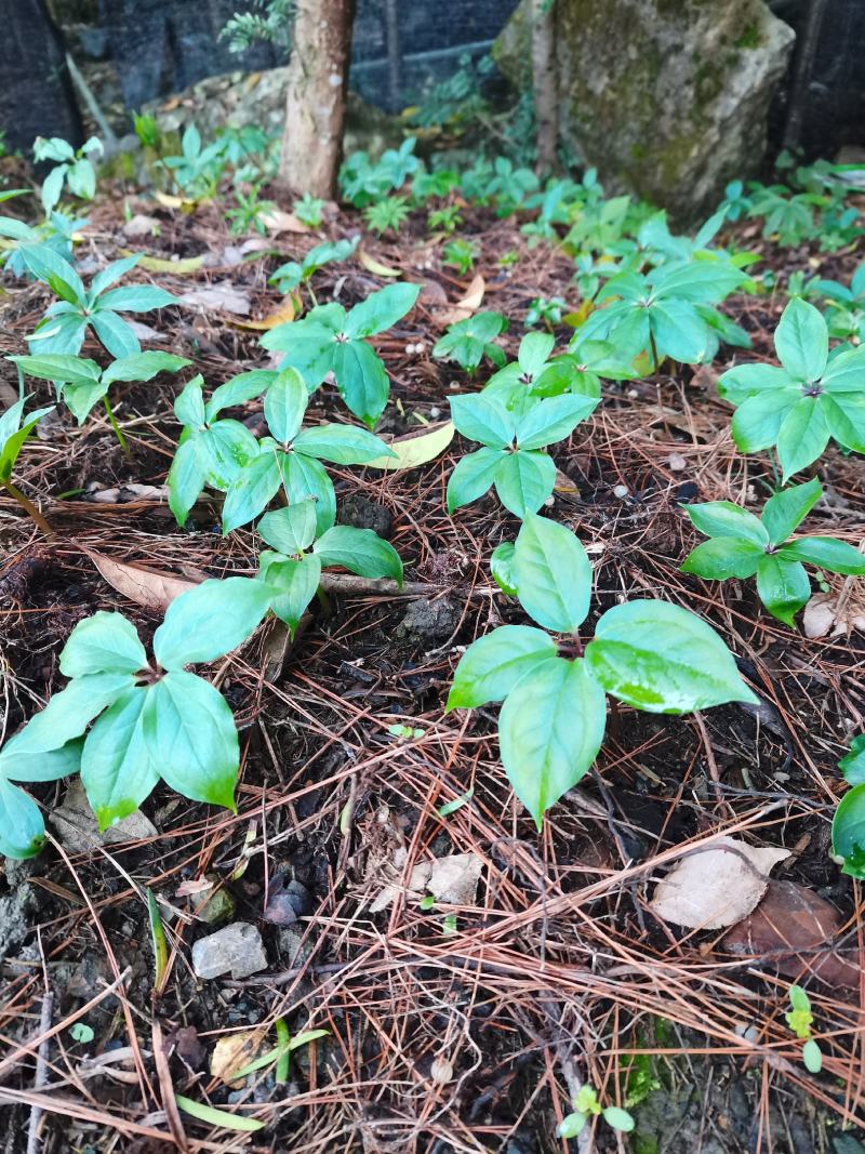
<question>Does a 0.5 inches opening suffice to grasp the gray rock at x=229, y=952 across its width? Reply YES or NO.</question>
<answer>NO.</answer>
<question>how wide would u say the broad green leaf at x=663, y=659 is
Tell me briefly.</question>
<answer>Just about 1.8 inches.</answer>
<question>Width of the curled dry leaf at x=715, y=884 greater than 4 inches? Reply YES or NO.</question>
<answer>NO.</answer>
